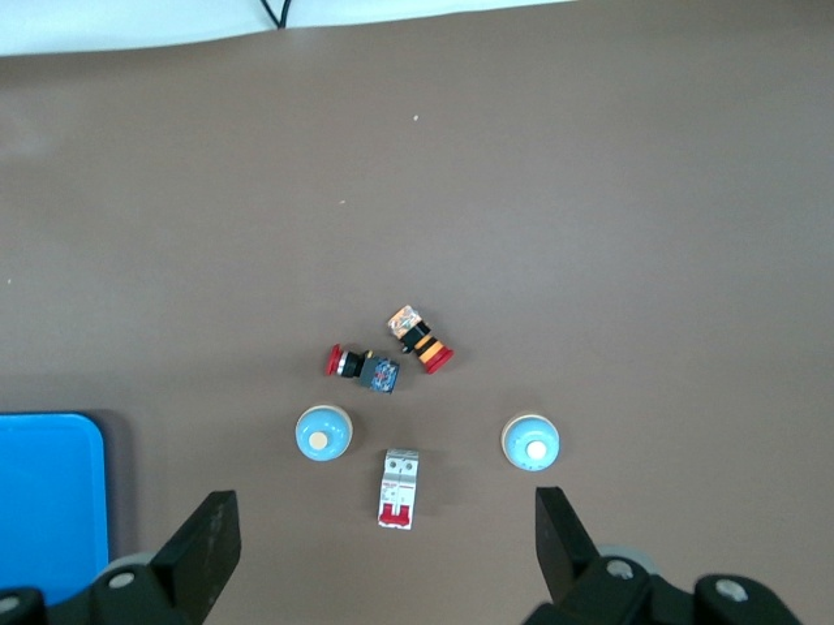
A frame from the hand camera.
Q1. Hand placement for shoving the red-capped push button @ (x=360, y=367) toward the gripper: left or right side of it, from the camera's view?
A1. left

Q2. From the wrist camera's view, which side of the red-capped push button @ (x=360, y=367) faces toward the gripper: right or left?
A2. right

